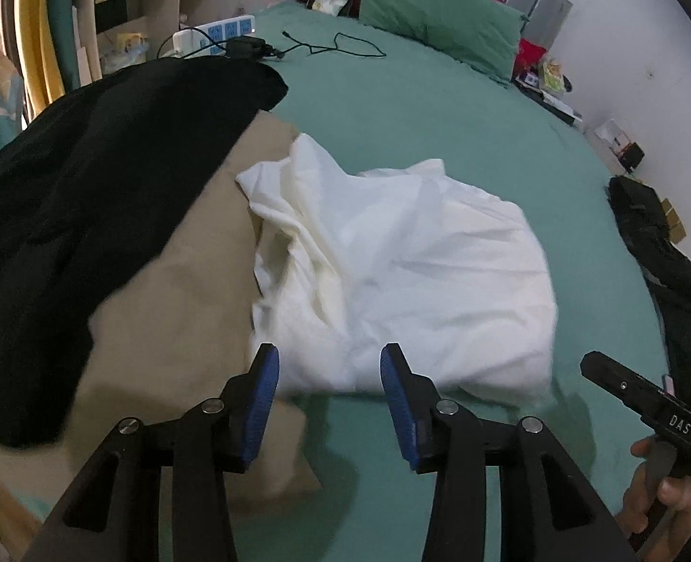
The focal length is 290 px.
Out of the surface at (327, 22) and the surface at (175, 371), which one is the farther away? surface at (327, 22)
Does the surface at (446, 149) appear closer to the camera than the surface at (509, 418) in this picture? no
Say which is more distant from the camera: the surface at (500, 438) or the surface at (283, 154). surface at (283, 154)
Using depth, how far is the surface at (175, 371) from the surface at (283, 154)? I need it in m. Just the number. 0.170
